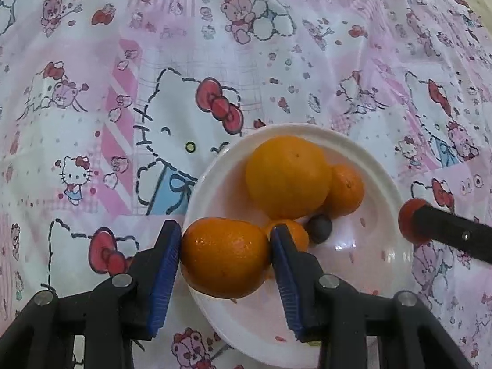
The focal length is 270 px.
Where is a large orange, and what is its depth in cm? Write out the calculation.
Location: (287, 172)
Edges: (287, 136), (287, 218)
Apparent size = 218 − 136 = 82 px
Actual size ≈ 5.9 cm
Distance from the camera = focal length × actual size / apparent size = 270 × 5.9 / 82 = 19.4 cm
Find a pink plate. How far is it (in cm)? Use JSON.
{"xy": [365, 249], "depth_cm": 21.1}
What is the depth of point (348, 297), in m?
0.068
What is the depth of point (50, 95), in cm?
19.2
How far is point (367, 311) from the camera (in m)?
0.065
